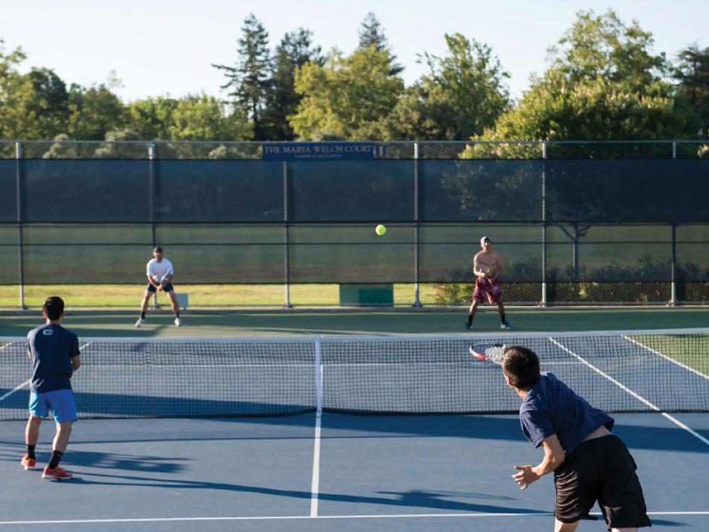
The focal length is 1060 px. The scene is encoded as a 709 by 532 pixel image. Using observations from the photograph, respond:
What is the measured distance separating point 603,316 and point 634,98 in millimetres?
6468

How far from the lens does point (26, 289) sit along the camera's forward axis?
46151 mm

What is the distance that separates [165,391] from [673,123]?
18.0m

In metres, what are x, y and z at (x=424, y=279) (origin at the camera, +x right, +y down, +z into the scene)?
(1.38, 0.27, 21.06)

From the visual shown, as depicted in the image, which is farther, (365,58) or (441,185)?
(365,58)

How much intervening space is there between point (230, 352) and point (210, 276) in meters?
5.04

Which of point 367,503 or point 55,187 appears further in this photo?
point 55,187

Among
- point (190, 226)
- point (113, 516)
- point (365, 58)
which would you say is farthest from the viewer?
point (365, 58)

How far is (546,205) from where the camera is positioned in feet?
69.5

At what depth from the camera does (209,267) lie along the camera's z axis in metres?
20.9

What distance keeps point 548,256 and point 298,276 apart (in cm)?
498

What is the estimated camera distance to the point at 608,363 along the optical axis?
1490 cm

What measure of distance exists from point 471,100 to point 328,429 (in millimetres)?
46032

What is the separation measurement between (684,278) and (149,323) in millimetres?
10624

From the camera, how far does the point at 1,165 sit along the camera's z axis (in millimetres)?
20661

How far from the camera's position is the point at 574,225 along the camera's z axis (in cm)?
2115

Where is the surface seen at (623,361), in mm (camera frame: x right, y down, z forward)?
(3779, 1344, 15008)

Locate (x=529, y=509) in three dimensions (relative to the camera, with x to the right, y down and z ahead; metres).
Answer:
(1.33, 1.85, 8.10)

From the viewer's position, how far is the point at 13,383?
13.4 meters

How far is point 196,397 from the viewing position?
12518mm

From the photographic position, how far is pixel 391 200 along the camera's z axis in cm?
2103

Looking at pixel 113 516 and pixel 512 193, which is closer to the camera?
pixel 113 516

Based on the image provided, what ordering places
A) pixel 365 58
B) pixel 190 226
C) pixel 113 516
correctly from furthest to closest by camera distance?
pixel 365 58 > pixel 190 226 > pixel 113 516
